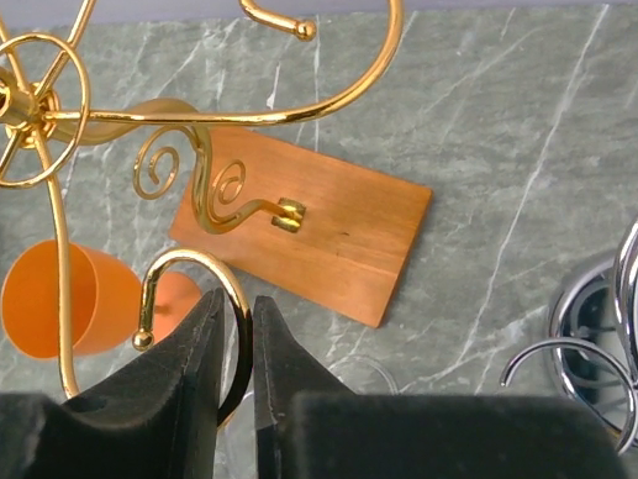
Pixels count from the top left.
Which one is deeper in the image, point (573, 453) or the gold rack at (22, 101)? the gold rack at (22, 101)
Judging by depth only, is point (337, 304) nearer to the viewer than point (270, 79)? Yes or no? yes
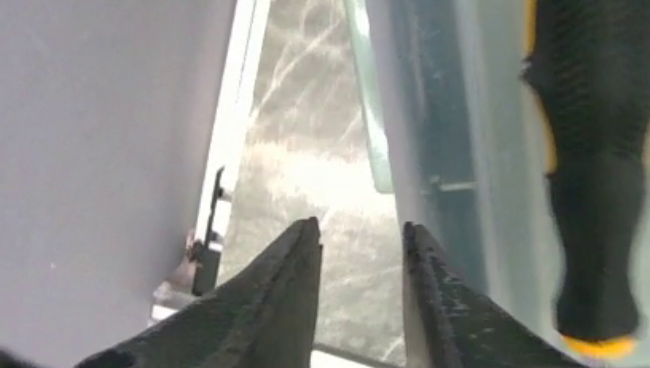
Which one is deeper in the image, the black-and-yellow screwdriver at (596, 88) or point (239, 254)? point (239, 254)
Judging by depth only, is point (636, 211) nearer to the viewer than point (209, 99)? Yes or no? yes
